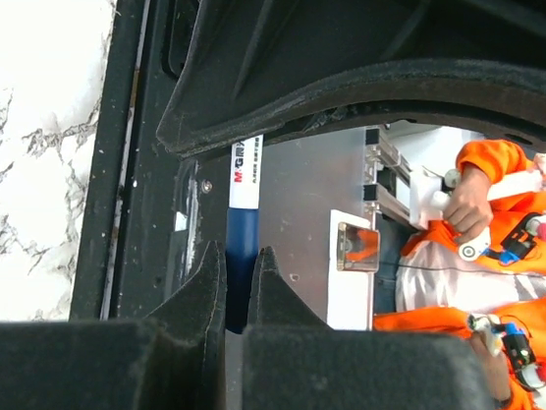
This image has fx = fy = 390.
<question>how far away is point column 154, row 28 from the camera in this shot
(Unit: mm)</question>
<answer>roughly 303mm</answer>
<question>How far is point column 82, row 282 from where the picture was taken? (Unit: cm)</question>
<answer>roughly 25.0cm</answer>
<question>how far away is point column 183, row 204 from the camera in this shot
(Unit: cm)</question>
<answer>roughly 32.8cm</answer>
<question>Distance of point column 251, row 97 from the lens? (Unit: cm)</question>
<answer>roughly 11.2cm</answer>
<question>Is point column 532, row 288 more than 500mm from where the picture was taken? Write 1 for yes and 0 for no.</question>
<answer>1</answer>
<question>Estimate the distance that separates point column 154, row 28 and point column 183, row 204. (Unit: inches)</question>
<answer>roughly 5.7in</answer>
